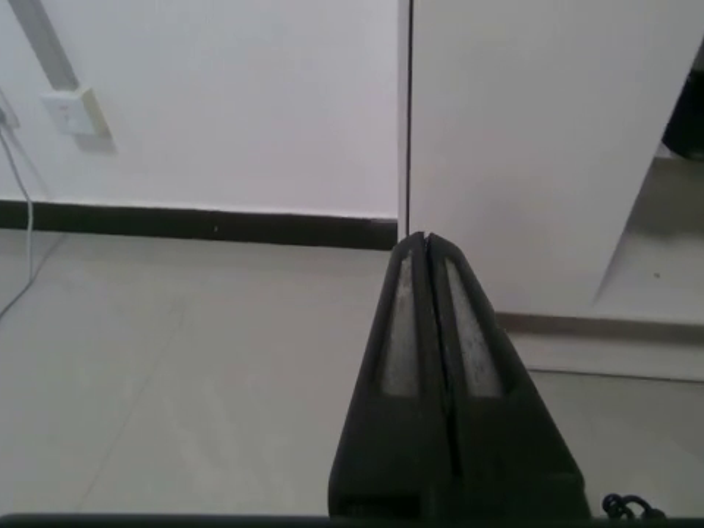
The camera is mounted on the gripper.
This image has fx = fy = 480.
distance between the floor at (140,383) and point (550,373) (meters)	0.607
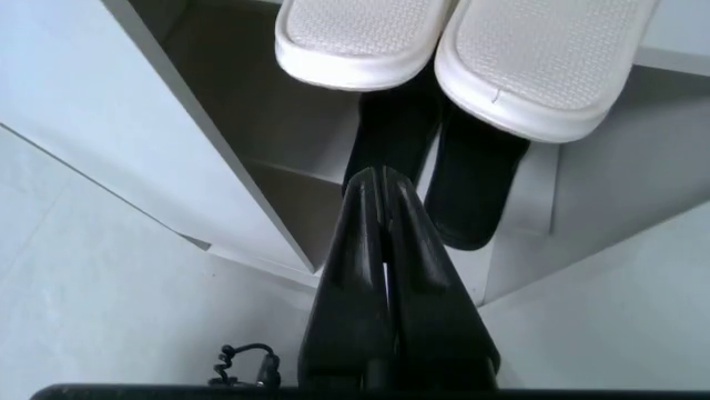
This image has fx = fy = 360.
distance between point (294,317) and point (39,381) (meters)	0.486
